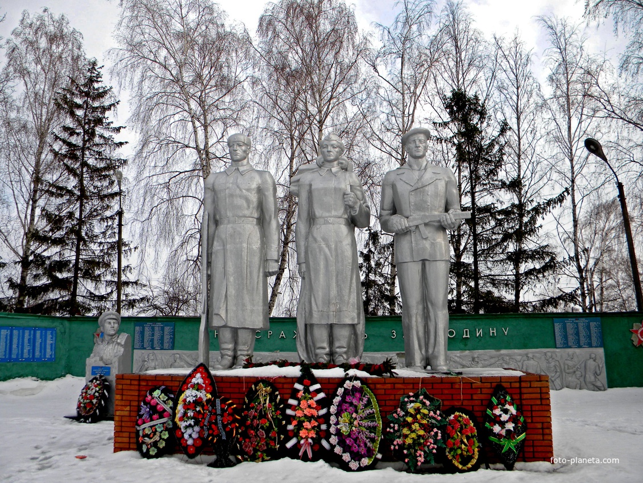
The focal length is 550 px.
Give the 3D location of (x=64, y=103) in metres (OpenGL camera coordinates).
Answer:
(-8.54, 4.60, -18.36)

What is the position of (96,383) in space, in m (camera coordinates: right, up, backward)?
(-3.27, -2.07, -8.04)

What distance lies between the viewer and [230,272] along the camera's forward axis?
19.1 ft

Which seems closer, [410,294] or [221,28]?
[410,294]

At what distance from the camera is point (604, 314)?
11203mm

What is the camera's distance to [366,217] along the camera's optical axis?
19.9 ft

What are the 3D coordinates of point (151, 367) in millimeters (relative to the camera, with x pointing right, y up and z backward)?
(-3682, -2728, -11961)

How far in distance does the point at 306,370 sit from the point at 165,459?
55.2 inches

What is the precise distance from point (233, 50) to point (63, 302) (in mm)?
9355

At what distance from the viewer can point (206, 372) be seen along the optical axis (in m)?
4.84

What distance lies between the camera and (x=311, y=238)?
5.94 metres

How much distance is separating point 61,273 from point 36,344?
20.3 feet

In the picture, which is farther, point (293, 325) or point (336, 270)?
point (293, 325)

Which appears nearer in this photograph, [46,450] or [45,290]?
[46,450]

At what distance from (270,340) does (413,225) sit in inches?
267

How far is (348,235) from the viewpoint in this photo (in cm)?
594

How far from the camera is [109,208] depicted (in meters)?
18.3

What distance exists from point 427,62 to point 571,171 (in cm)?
564

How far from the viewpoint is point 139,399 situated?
16.5 ft

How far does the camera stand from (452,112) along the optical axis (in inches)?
623

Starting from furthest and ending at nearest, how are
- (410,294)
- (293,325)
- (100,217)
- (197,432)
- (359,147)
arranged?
(100,217)
(359,147)
(293,325)
(410,294)
(197,432)

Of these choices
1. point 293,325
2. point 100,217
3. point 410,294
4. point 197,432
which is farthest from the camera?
point 100,217

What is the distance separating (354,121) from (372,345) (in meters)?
6.42
